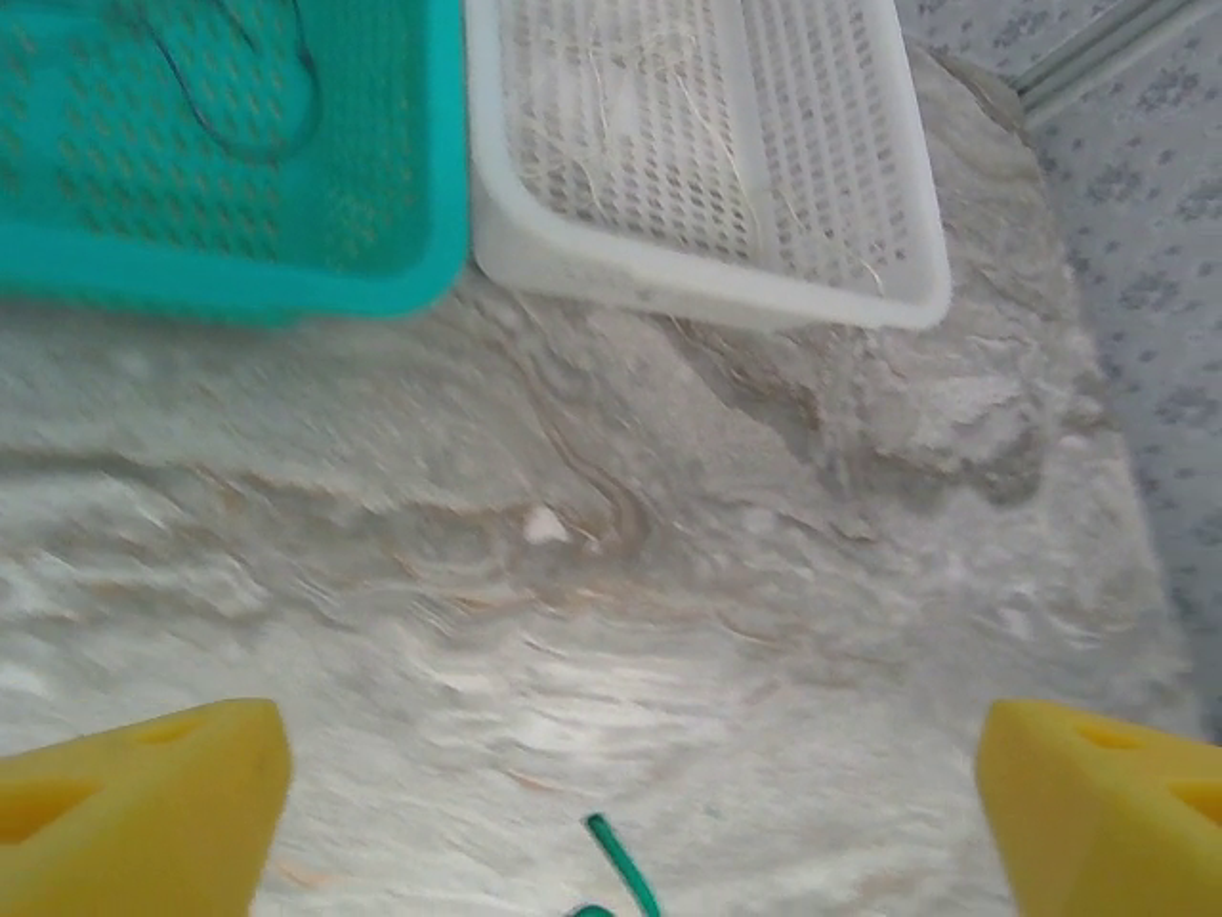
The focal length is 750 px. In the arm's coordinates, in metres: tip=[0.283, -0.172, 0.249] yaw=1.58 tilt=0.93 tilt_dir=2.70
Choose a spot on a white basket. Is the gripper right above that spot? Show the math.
White basket: at (715, 161)
Where the gripper would land: (320, 740)
Error right in the picture ~ 0.187 m
Error up in the picture ~ 0.342 m
Picture right, in the arm's axes = (cos(yaw), sin(yaw)) = (cos(1.58), sin(1.58)) = (-0.009, 1.000)
Picture up, in the arm's axes = (-sin(yaw), cos(yaw)) = (-1.000, -0.009)
Move = error right * picture right + error up * picture up = 0.187 * (-0.009, 1.000) + 0.342 * (-1.000, -0.009) = (-0.344, 0.184) m
New position = tip + move = (0.283, -0.172) + (-0.344, 0.184) = (-0.061, 0.012) m
Length of the move = sqrt((-0.344)**2 + 0.184**2) = 0.390 m
Lined up (within 0.02 m)? 0.390 >= 0.02, so no
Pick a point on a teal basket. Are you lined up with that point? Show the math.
Teal basket: at (222, 161)
Where the gripper would land: (320, 740)
Error right in the picture ~ -0.074 m
Error up in the picture ~ 0.229 m
Picture right, in the arm's axes = (cos(yaw), sin(yaw)) = (cos(1.58), sin(1.58)) = (-0.009, 1.000)
Picture up, in the arm's axes = (-sin(yaw), cos(yaw)) = (-1.000, -0.009)
Move = error right * picture right + error up * picture up = -0.074 * (-0.009, 1.000) + 0.229 * (-1.000, -0.009) = (-0.228, -0.076) m
New position = tip + move = (0.283, -0.172) + (-0.228, -0.076) = (0.055, -0.248) m
Length of the move = sqrt((-0.228)**2 + (-0.076)**2) = 0.240 m
Lined up (within 0.02 m)? 0.240 >= 0.02, so no
